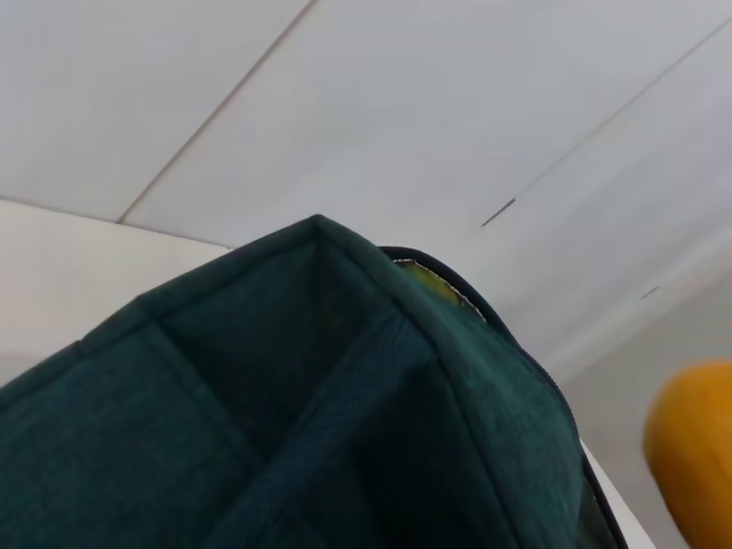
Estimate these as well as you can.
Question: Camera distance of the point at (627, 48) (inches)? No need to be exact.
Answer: 22 inches or so.

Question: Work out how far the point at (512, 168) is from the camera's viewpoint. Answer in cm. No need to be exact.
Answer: I'd say 64 centimeters.

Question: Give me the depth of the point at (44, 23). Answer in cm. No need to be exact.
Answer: The camera is 31 centimeters from the point at (44, 23).

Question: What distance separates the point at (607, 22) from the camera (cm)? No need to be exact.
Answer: 52 centimeters, roughly.

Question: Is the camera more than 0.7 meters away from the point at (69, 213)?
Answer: no

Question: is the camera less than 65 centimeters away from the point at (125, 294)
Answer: yes

